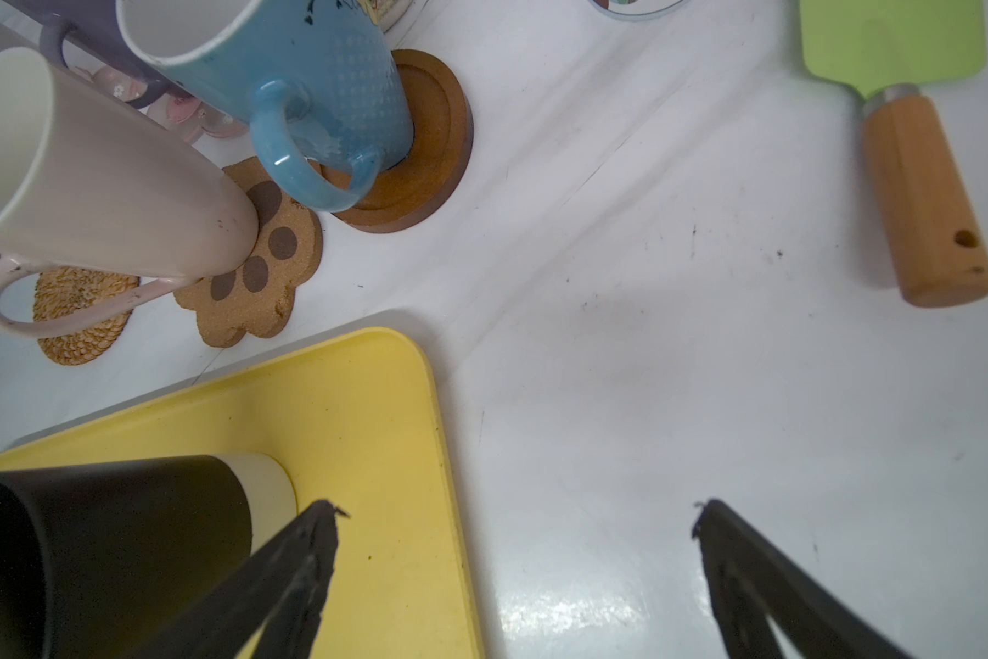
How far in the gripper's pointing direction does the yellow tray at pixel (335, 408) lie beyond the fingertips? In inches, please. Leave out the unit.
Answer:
4.2
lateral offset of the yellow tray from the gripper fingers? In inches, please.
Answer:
3.9 left
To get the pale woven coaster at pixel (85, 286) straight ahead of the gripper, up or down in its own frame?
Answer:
down
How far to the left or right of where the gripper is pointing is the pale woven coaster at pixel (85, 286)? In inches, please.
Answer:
12.8 left
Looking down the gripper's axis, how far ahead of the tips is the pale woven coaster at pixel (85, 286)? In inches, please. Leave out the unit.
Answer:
8.0
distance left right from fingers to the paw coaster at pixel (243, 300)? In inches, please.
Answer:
6.7 left
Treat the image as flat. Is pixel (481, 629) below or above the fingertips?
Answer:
below
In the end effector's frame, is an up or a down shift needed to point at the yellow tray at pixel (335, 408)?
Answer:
down
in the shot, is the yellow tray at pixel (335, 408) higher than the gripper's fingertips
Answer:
yes
